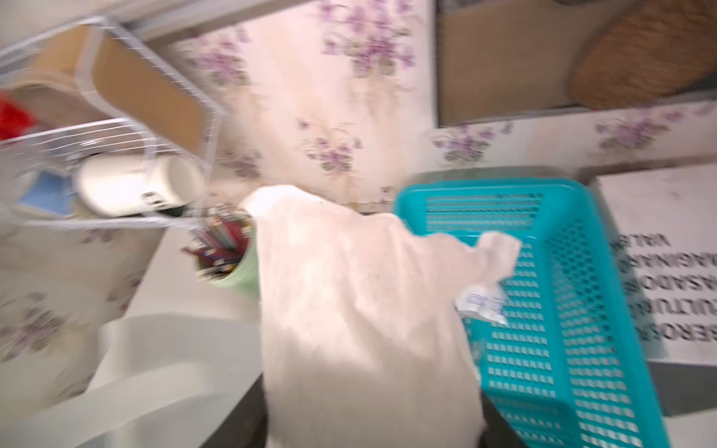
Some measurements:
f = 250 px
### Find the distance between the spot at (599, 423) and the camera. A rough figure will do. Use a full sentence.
In camera coordinates, the spot at (599, 423) has a depth of 277 mm.

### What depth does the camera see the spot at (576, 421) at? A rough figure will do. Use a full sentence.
The spot at (576, 421) is at a depth of 304 mm.

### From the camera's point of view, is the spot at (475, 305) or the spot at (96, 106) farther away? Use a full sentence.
Of the spot at (96, 106) and the spot at (475, 305), the more distant from the viewpoint is the spot at (475, 305).

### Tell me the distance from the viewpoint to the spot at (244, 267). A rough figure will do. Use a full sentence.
The distance from the camera to the spot at (244, 267) is 366 mm.

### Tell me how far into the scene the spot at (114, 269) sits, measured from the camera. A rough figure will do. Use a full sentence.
The spot at (114, 269) has a depth from the camera of 597 mm.

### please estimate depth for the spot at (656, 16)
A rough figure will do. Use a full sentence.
The spot at (656, 16) sits 175 mm from the camera.

